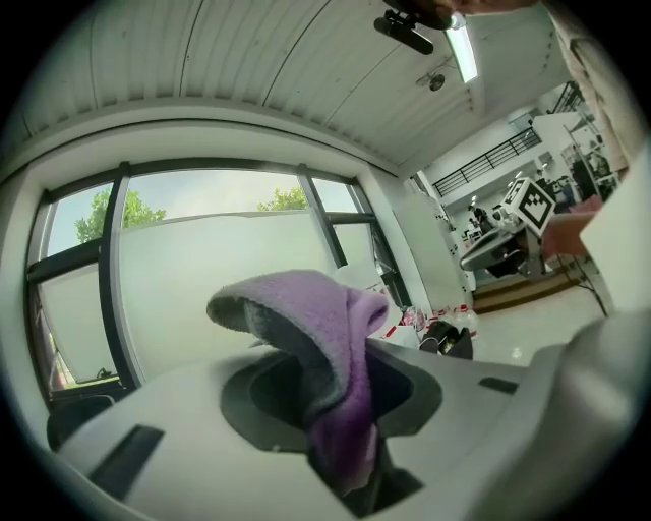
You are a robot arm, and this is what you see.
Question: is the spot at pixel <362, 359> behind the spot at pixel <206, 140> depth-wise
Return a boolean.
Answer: false

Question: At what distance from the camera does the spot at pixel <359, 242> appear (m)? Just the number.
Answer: 1.88

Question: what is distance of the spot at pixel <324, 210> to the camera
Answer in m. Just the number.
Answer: 1.56

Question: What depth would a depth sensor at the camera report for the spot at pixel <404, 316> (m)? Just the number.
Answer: 1.63

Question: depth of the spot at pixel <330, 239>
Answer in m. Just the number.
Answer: 1.47

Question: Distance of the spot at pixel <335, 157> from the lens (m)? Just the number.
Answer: 1.67

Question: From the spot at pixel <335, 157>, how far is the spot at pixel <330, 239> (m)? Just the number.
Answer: 1.09

